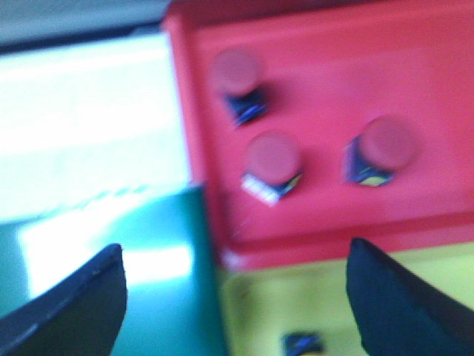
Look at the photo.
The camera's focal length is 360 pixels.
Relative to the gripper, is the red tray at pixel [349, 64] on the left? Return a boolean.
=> false
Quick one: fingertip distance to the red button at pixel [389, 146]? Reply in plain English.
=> Straight-line range from the fingertips to the red button at pixel [389, 146]: 7 inches.
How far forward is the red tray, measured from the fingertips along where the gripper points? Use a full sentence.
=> The fingertips would come level with the red tray after a forward move of 10 inches.
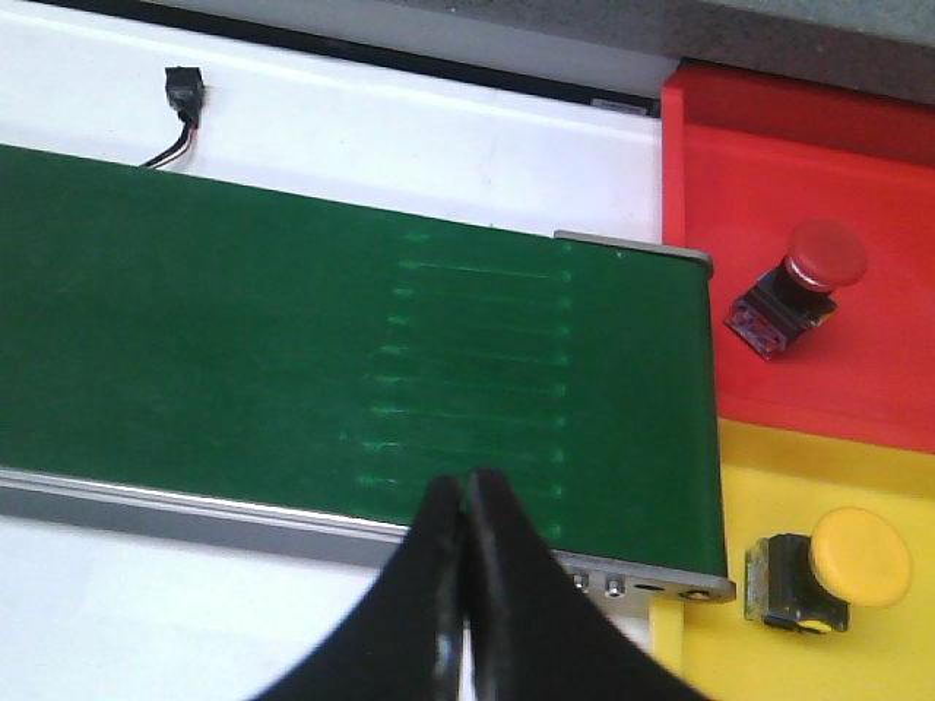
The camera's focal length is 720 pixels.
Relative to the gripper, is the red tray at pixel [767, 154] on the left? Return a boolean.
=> false
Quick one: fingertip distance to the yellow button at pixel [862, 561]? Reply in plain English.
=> Straight-line range from the fingertips to the yellow button at pixel [862, 561]: 9 inches.
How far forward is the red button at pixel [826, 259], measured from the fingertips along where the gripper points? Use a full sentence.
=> The fingertips would come level with the red button at pixel [826, 259] after a forward move of 9 inches.
